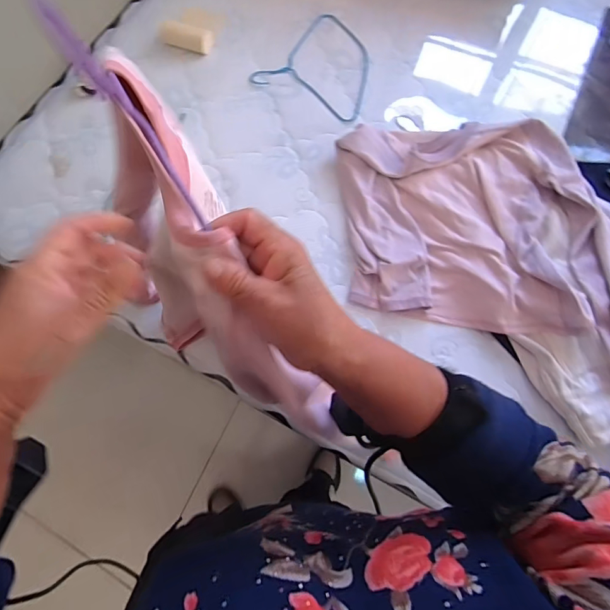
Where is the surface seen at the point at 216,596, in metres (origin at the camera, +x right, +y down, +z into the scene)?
(-0.050, 0.155, 0.258)

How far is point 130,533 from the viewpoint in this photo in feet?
3.389

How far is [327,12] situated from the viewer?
0.992 m

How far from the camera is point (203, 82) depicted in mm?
942

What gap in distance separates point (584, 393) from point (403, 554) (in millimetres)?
616

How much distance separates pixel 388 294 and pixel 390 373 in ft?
1.812

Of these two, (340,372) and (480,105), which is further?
(480,105)

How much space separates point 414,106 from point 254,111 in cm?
39.0

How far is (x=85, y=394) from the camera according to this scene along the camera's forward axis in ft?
3.285

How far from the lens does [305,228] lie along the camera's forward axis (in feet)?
2.815

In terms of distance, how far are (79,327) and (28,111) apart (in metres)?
0.944

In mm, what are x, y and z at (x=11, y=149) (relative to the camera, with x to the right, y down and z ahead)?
(-669, -356, 865)

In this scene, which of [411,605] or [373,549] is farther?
[373,549]

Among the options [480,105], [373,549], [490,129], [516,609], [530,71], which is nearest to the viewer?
[516,609]

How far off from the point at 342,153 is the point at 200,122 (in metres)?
0.339

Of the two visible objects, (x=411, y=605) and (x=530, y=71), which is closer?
(x=411, y=605)

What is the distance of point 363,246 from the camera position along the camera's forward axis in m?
0.829

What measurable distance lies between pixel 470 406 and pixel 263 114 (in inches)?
32.75

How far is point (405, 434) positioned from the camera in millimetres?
291

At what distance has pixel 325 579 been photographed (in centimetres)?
27.6

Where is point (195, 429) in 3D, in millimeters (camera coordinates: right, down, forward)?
(-285, 301, 1120)

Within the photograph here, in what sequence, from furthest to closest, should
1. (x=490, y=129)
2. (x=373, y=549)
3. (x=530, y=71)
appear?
(x=530, y=71), (x=490, y=129), (x=373, y=549)

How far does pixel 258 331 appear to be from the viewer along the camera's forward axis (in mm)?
270
